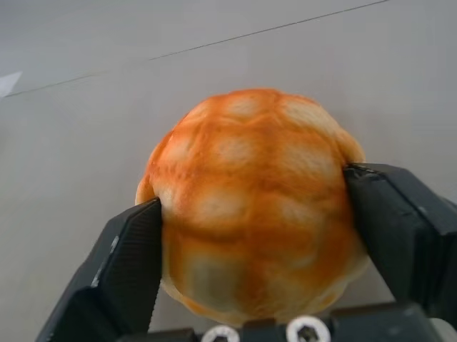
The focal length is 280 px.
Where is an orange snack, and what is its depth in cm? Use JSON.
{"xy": [262, 244], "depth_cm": 7.2}
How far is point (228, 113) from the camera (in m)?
0.090
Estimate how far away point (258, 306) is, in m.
0.077
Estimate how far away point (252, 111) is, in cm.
8.8
